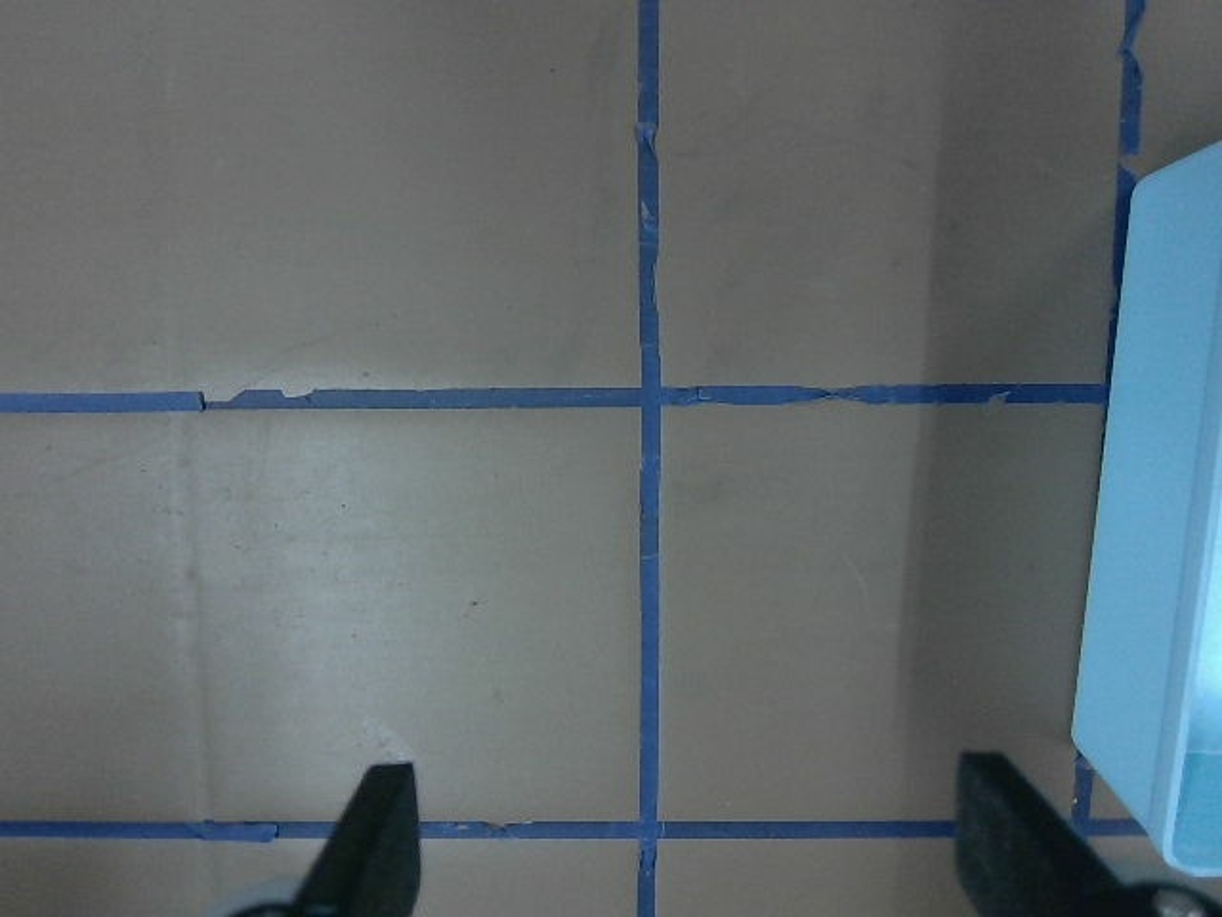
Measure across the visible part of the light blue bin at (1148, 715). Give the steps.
Physical size ≈ 30.1 cm
Opposite edges: (1147, 178), (1147, 830)
Size in pixels = 830 − 178 = 652 px
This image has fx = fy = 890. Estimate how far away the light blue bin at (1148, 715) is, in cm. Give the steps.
Depth = focal length × physical size / size in pixels = 890 × 30.1 / 652 = 41.1 cm
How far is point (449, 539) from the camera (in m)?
0.466
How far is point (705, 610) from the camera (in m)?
0.469
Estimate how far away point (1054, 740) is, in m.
0.477
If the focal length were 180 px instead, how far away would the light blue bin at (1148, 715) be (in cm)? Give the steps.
Depth = focal length × physical size / size in pixels = 180 × 30.1 / 652 = 8.3 cm
